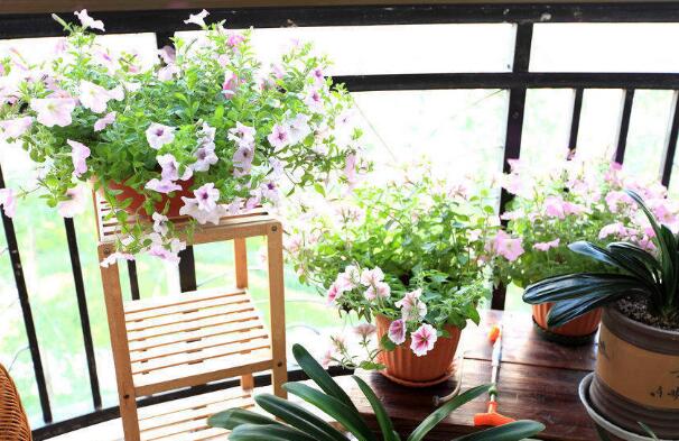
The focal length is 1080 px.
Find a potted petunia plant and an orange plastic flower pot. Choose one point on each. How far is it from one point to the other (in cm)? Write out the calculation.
Potted petunia plant: pixel (400, 269), depth ≈ 266.4 cm
Orange plastic flower pot: pixel (418, 365), depth ≈ 262.3 cm
Gap in the image plane ≈ 23.2 cm
Depth gap = 266.4 − 262.3 = 4.1 cm
Straight-line distance = √(gap in the image plane² + depth gap²) = √(23.2² + 4.1²) = 23.6 cm
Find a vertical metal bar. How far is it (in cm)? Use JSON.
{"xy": [513, 127], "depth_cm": 293.3}
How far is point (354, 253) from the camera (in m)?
2.637
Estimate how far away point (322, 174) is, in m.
2.429
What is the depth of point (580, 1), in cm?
275.0
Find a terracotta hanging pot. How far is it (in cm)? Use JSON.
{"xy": [159, 204], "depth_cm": 230.4}
